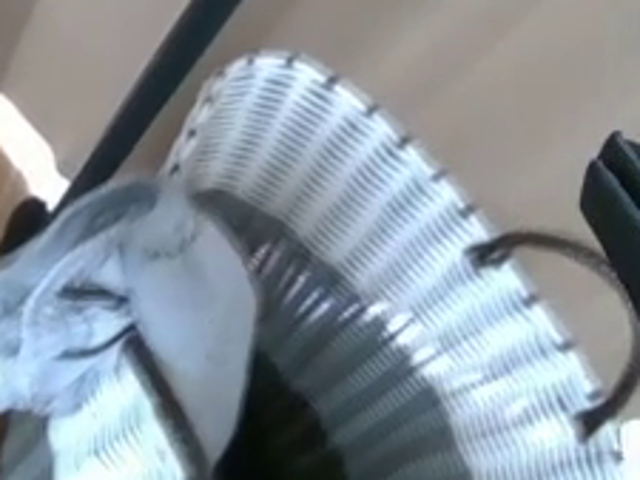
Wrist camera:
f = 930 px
### I want to know how far pixel 362,248 is from the camera.
Options: 3.347 meters | 6.901 meters | 1.624 meters | 0.787 meters
0.787 meters

### What is the distance between pixel 86,282 and pixel 428,418, measured point to point?
Options: 4.243 meters | 0.400 meters | 0.879 meters | 1.931 meters
0.400 meters

### Please tell me the depth of pixel 521,299 as seen from the camera.
Options: 0.325 meters | 0.072 meters | 0.690 meters | 0.153 meters
0.690 meters

### Tell me which of pixel 86,282 and pixel 379,390 is more distant from the lens.
Options: pixel 86,282 | pixel 379,390
pixel 379,390

### Report the depth value at pixel 260,407.
Options: 1.674 meters | 0.927 meters
0.927 meters

### Compute the depth of pixel 268,265 in camera coordinates.
Options: 0.849 meters | 1.286 meters | 0.561 meters
0.849 meters

### Along the viewing direction, how far away is pixel 428,418?
Options: 0.207 meters | 0.106 meters | 0.789 meters | 0.404 meters
0.789 meters

